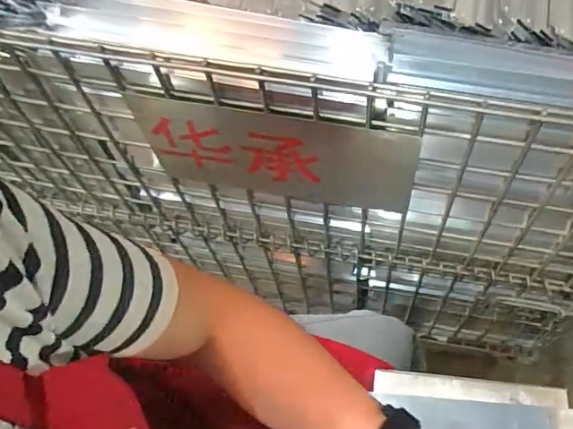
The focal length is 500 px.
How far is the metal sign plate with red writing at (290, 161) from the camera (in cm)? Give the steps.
Endpoints: (142, 131), (416, 172)
Actual span ≈ 31.4 cm
Span in the image = √((416 − 142)² + (172 − 131)²) = 277 px
Depth = focal length × actual span / span in the image = 500 × 31.4 / 277 = 56.7 cm
